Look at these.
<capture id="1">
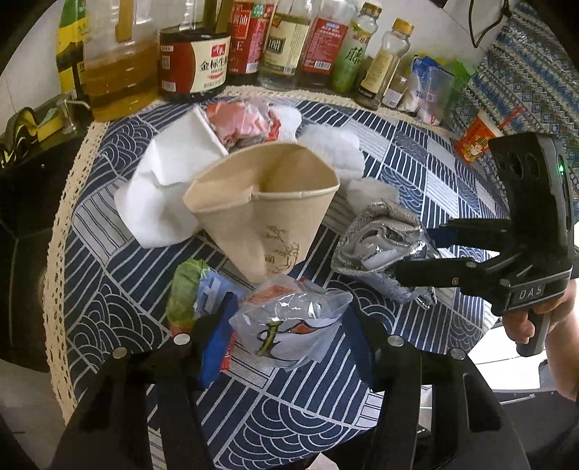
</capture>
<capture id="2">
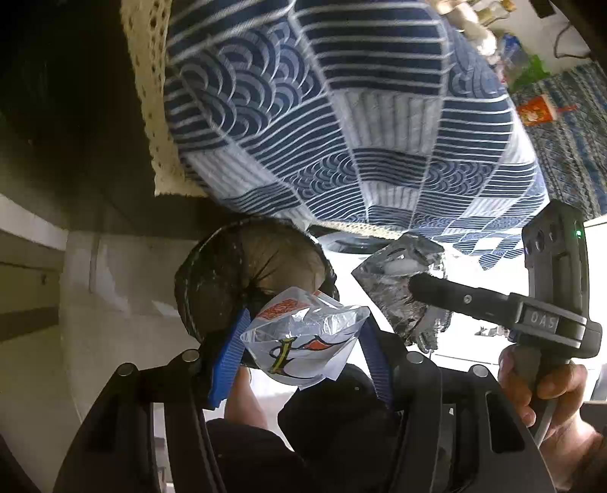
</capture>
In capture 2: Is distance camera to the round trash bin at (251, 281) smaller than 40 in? yes
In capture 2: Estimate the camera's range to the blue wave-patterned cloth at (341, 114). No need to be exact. Measured from the camera, the blue wave-patterned cloth at (341, 114) is 6 in away.
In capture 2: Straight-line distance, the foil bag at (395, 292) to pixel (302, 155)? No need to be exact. The direct distance between the foil bag at (395, 292) and pixel (302, 155) works out to 5 in.
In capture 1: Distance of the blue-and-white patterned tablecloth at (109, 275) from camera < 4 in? no
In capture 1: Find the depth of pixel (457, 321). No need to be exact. The camera depth at pixel (457, 321) is 7 in.
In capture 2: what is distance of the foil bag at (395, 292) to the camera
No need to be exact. Looking through the camera, the foil bag at (395, 292) is about 6 in away.
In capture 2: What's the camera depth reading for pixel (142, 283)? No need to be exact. Along the camera's viewing axis, pixel (142, 283) is 27 in out.
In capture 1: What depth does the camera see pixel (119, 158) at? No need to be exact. Measured from the camera, pixel (119, 158) is 7 in away.
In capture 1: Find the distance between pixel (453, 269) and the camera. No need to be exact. The estimated depth of pixel (453, 269) from the camera is 4 in.
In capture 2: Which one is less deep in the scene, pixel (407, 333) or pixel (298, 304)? Looking at pixel (407, 333) and pixel (298, 304), the camera sits closer to pixel (298, 304).
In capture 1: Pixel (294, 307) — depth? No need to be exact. Judging by eye, pixel (294, 307) is 3 in from the camera.
